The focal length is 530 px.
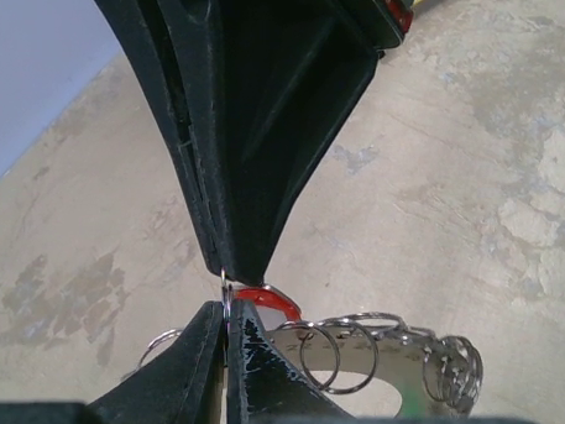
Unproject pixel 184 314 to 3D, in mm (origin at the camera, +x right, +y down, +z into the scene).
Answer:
(-72, 75, 386)

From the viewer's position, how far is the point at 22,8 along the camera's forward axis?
676 millimetres

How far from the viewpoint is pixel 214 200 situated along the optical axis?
0.144 m

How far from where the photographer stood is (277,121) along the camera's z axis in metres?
0.152

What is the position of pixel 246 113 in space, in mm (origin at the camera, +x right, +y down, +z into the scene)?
(-10, -27, 143)

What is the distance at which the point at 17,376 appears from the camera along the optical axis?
402mm

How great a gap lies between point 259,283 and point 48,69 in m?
0.678

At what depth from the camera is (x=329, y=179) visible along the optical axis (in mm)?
428

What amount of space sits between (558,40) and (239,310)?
16.73 inches

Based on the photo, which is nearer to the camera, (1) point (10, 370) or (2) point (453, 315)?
(2) point (453, 315)

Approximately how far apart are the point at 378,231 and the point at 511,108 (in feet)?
0.476

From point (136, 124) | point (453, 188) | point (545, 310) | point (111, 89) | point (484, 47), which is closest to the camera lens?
point (545, 310)

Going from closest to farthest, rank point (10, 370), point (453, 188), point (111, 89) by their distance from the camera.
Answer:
point (453, 188) → point (10, 370) → point (111, 89)

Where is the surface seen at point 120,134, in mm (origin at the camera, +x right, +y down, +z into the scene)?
(-186, -89, 601)

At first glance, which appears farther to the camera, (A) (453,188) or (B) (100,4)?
(A) (453,188)

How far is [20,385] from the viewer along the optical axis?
394mm

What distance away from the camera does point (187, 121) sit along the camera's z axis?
141 mm

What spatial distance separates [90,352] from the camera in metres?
0.392

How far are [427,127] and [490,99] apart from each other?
0.174 feet

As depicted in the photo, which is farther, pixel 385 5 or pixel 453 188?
pixel 453 188

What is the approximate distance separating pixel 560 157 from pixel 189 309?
0.277 metres

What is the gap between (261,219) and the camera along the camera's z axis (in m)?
0.154

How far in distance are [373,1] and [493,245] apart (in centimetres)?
23.3
